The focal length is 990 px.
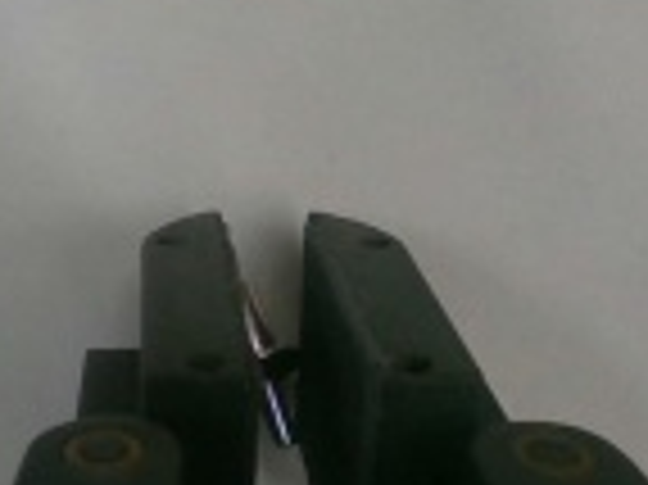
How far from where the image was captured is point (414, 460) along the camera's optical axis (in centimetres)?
7.6

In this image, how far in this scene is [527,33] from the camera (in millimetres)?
120

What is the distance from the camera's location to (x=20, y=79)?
0.11 metres

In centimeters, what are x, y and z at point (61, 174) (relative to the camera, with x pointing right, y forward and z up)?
(-3.1, 11.1, 0.8)

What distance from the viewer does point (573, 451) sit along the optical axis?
0.07 metres

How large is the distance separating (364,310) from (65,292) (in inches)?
1.68

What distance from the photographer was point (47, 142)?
0.11 metres

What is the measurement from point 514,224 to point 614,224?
0.01m

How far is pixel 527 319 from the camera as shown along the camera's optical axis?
0.12 m

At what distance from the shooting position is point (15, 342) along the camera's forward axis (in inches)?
4.30

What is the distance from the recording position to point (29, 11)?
112 mm

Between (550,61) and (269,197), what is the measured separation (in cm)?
3.6

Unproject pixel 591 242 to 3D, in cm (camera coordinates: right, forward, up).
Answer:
(3.0, 11.9, 0.0)

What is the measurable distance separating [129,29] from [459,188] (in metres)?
0.04

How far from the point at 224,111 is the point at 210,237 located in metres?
0.02

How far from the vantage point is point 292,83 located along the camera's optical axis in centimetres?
11.6

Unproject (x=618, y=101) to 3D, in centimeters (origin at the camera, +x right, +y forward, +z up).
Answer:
(3.3, 12.0, 1.6)

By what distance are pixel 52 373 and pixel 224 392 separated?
0.138ft
